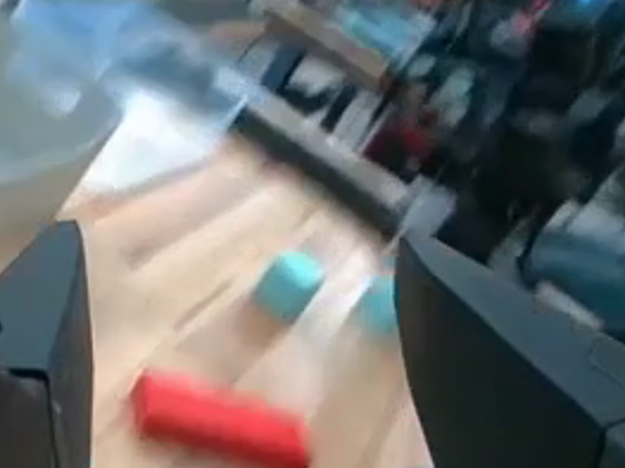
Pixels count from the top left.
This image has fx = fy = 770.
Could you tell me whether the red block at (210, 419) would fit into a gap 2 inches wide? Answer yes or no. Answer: yes
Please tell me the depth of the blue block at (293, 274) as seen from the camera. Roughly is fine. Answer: 20 inches
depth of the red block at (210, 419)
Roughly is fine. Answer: 14 inches
